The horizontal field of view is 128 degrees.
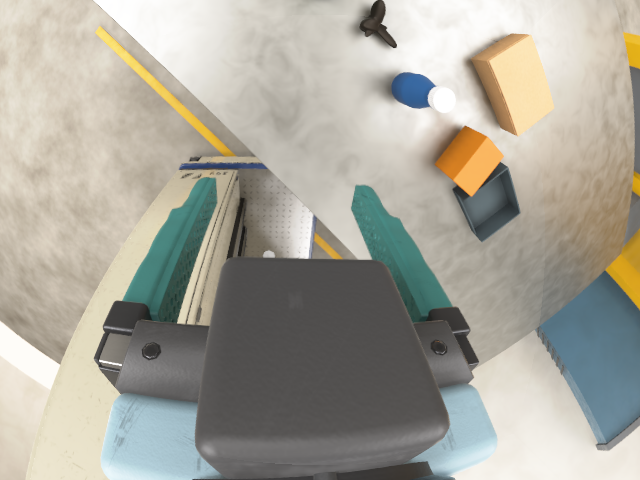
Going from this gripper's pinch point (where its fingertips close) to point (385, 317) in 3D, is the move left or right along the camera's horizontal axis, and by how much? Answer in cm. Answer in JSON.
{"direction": "right", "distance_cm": 3.0}

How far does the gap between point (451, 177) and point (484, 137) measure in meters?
0.09

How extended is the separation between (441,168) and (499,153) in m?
0.11

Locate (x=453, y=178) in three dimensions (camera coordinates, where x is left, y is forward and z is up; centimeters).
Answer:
(-22.7, 44.3, 10.4)

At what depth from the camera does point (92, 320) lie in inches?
16.42

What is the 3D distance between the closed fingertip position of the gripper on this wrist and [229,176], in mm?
910

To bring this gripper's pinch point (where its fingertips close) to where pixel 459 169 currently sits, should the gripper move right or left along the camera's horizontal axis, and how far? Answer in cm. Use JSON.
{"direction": "right", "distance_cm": 25.7}

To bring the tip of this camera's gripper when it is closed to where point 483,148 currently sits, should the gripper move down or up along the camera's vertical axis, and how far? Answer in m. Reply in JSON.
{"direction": "up", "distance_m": 0.126}

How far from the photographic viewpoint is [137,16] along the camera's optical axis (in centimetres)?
28.3

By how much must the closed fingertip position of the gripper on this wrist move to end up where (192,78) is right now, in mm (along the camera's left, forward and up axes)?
(177, 200, 223)

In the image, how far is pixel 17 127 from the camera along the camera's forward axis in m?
0.85

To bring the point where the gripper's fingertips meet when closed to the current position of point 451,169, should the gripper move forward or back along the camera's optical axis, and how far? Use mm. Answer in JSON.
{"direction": "forward", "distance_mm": 290}

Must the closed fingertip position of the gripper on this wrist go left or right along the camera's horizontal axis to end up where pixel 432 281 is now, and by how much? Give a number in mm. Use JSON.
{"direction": "right", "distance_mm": 62}

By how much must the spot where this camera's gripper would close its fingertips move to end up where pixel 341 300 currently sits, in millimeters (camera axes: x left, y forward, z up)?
(-23, -121, -37)

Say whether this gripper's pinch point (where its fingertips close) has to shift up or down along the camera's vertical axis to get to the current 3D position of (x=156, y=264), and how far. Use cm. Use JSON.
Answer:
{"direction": "down", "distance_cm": 3.6}

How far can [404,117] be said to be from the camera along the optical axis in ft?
1.46

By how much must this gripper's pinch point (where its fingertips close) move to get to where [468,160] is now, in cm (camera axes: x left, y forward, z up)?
(-26.9, 25.9, 10.6)

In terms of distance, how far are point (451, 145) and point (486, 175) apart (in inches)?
3.40

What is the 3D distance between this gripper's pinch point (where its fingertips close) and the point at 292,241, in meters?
1.17

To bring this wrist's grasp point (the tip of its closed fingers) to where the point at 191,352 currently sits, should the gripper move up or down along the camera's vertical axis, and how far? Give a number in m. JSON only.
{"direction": "down", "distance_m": 0.052}
